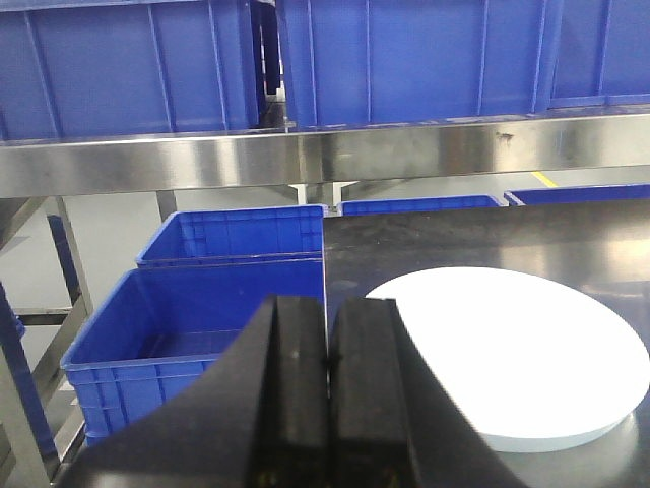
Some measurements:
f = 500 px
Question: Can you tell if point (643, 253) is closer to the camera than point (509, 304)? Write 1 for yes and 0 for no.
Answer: 0

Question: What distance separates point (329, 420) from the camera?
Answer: It's roughly 8.4 cm from the lens.

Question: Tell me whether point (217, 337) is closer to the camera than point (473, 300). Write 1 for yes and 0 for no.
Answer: 0

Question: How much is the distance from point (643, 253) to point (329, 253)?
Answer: About 29.9 cm apart.

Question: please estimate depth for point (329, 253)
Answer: It's roughly 50.8 cm from the lens.

